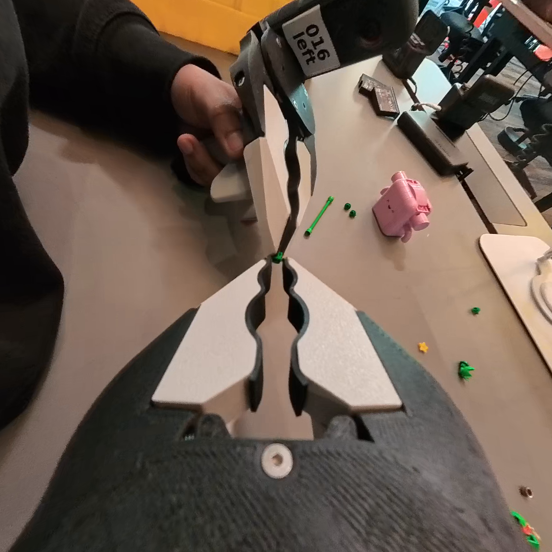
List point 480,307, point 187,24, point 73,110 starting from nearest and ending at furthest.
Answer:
point 73,110
point 480,307
point 187,24

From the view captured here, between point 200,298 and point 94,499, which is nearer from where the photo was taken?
point 94,499

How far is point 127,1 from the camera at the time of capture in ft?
0.750

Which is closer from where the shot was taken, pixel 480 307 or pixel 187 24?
pixel 480 307

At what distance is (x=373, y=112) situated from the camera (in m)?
0.450

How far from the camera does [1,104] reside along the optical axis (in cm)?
13.2

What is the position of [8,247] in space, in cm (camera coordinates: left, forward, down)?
(14.4, 14.1, -1.5)

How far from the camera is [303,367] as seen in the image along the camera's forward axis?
0.072 metres

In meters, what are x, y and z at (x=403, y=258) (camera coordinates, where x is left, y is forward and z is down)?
(-0.153, 0.305, -0.020)

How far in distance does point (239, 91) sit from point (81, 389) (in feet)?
0.669

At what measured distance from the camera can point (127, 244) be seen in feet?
0.698

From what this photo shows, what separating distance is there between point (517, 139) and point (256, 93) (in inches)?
137.78

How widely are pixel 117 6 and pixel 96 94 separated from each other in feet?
0.228

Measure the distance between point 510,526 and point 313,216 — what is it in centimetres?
27.1

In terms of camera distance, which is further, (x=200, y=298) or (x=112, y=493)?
(x=200, y=298)

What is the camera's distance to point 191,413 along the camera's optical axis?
0.202ft

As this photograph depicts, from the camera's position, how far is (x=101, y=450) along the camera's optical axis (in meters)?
0.054

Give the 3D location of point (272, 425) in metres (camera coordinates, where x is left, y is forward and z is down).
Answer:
(0.002, 0.182, 0.108)

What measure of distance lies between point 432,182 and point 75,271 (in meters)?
0.469

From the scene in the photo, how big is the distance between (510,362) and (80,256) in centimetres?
42.9

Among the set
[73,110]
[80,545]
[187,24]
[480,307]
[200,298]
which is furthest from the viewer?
[187,24]

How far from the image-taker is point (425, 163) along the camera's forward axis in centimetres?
42.5

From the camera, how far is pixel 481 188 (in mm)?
445
